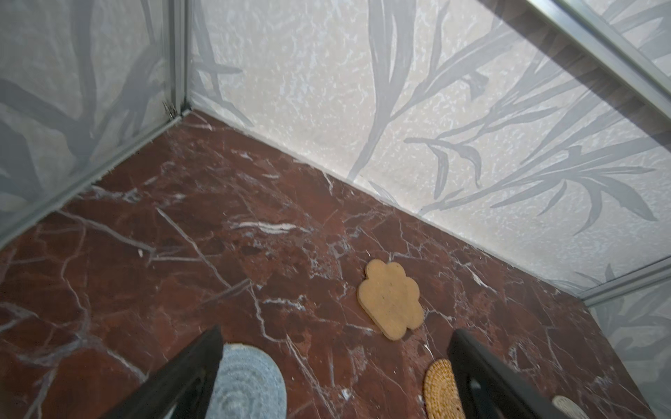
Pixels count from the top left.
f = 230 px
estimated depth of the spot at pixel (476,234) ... 0.634 m.
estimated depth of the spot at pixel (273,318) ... 0.288 m.
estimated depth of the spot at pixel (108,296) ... 0.234 m.
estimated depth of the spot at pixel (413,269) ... 0.453 m.
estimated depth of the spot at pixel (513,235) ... 0.623 m.
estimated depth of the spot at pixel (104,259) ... 0.252 m.
